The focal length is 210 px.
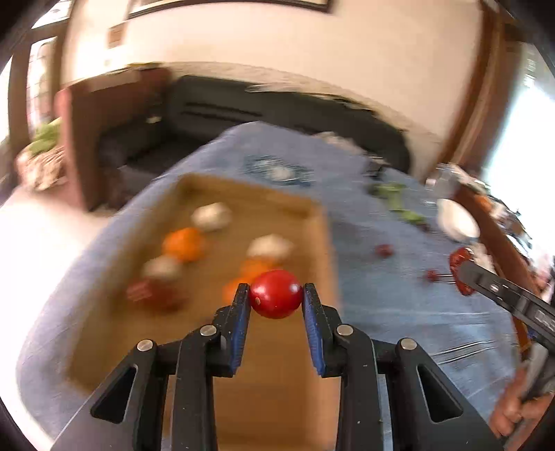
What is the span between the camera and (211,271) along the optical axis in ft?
0.713

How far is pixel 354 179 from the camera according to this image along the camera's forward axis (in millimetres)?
509

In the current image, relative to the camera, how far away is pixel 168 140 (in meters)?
1.257

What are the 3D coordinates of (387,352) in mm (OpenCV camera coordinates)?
(43, 47, 66)

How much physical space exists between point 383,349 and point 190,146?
1449 mm

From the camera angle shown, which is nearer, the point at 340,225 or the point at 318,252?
the point at 318,252

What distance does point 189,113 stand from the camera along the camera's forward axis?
48.60 inches

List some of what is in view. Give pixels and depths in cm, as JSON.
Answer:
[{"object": "red cherry tomato", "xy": [276, 294], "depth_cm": 10.5}, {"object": "wooden tray", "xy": [305, 364], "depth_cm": 16.8}, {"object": "dark sofa", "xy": [243, 108], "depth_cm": 120.4}, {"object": "dark red fruit", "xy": [153, 295], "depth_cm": 15.8}]

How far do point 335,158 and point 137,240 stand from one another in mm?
567

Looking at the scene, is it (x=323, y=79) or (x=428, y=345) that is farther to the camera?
(x=323, y=79)

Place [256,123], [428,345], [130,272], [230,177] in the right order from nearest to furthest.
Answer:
[130,272], [428,345], [230,177], [256,123]

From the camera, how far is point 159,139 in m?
1.171

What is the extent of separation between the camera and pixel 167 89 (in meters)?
1.198

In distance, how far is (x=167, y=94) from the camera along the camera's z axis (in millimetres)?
1185

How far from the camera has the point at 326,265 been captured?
0.219 metres

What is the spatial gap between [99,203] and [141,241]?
4.886 feet

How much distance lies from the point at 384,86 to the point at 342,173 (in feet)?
4.152

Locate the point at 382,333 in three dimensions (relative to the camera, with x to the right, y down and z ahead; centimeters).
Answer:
(12.6, 11.9, 21.0)
